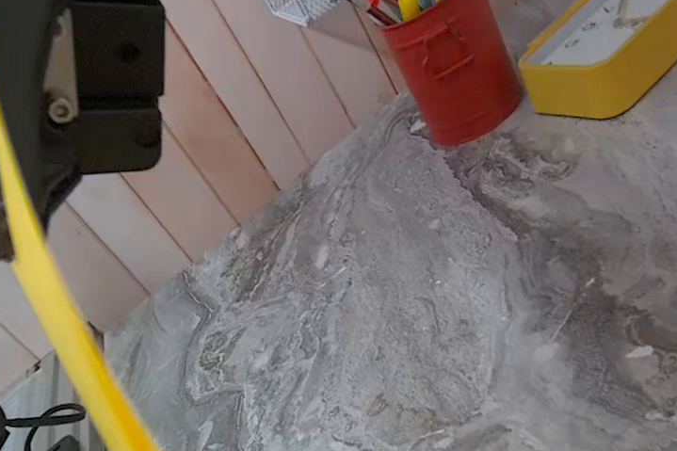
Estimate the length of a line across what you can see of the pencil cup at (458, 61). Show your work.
True size ~ 10.9 cm
Edges: (432, 7), (492, 129)
Size in the image = sqrt((492 - 432)**2 + (129 - 7)**2) = 136 px
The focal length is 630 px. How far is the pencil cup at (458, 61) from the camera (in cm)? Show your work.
Depth = focal length * true size / size in the image = 630 * 10.9 / 136 = 50.5 cm
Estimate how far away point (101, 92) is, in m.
0.18
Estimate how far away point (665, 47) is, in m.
0.47
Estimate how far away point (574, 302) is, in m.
0.37
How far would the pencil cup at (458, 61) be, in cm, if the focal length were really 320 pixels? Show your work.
Depth = focal length * true size / size in the image = 320 * 10.9 / 136 = 25.6 cm
